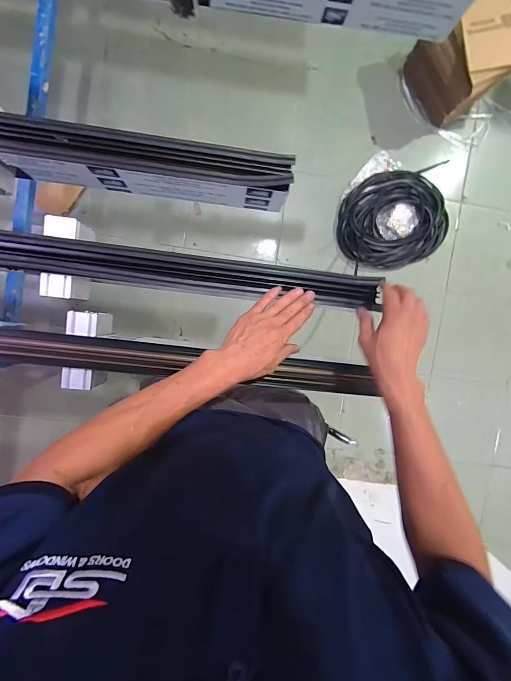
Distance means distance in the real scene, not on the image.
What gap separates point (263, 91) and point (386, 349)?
5.124 feet

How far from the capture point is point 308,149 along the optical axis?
156.4 cm

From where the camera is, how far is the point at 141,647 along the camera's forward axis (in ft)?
0.528

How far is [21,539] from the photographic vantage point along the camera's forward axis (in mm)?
227

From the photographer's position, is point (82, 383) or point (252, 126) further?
point (252, 126)

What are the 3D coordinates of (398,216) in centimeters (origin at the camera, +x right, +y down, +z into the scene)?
(62.0, -54.0, 139.0)

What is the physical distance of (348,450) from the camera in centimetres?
153.0

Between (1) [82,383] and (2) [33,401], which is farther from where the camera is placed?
(2) [33,401]

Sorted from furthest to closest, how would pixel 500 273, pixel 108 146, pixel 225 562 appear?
pixel 500 273 → pixel 108 146 → pixel 225 562

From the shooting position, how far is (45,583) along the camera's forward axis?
0.611 ft

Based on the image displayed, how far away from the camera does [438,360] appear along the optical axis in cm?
150.9

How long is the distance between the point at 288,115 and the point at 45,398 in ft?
5.609

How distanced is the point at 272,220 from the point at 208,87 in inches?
26.61

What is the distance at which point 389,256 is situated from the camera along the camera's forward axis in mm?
1399

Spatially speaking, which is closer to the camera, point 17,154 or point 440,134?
point 17,154

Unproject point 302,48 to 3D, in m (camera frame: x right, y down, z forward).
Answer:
(0.198, -1.233, 1.351)

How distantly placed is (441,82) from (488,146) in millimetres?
517

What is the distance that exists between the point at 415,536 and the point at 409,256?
1.291 m

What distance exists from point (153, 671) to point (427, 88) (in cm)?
183.4

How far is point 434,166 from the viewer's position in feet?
4.958

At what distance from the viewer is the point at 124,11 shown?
3.983 ft

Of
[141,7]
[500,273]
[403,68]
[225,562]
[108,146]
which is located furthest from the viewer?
[500,273]

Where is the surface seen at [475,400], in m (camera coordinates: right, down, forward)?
(1.044, 0.288, 1.522)
